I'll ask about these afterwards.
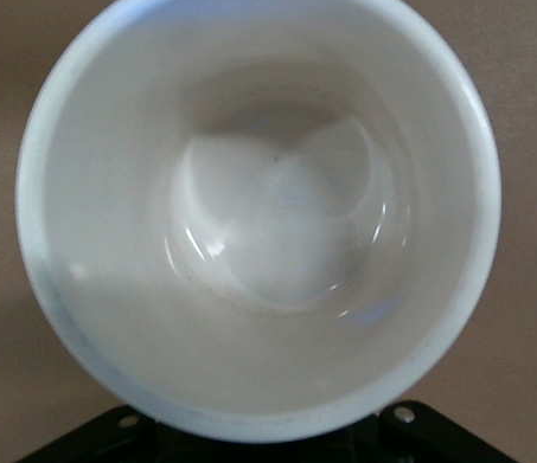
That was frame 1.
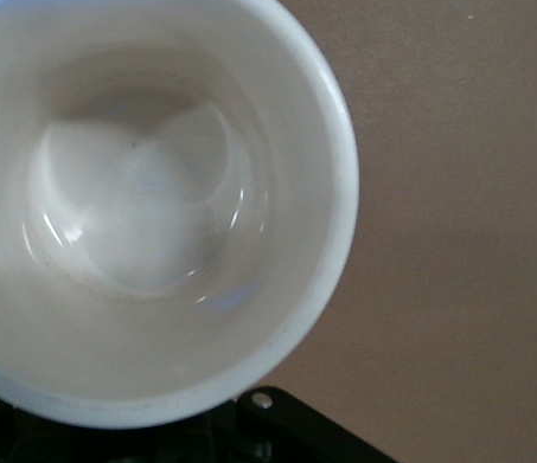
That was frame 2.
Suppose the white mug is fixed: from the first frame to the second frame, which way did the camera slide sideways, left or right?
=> right
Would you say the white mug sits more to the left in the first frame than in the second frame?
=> no
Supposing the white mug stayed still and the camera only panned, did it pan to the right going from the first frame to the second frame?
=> yes
